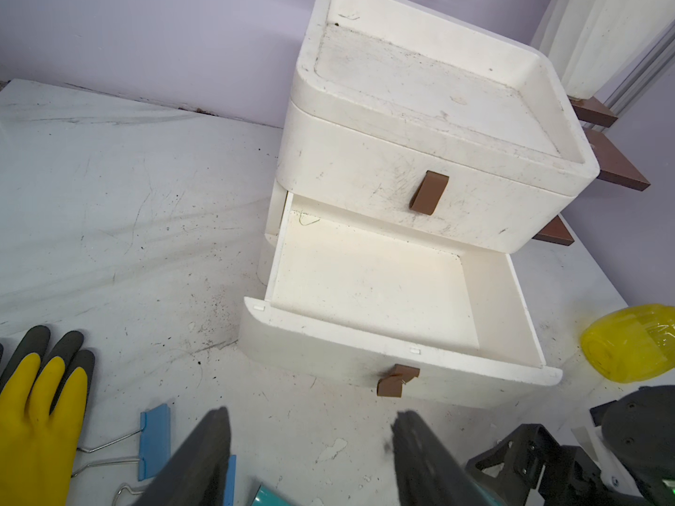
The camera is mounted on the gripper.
[request] A person stands opposite the camera, facing it. Is 'reach right from the yellow-and-black rubber glove @ (4, 435)' the right advice for getting the blue binder clip @ (154, 440)?
[reply] No
[request] If this image were split down the middle into two tiles, which tile would hold the yellow-and-black rubber glove @ (4, 435), right or left?
[reply] Left
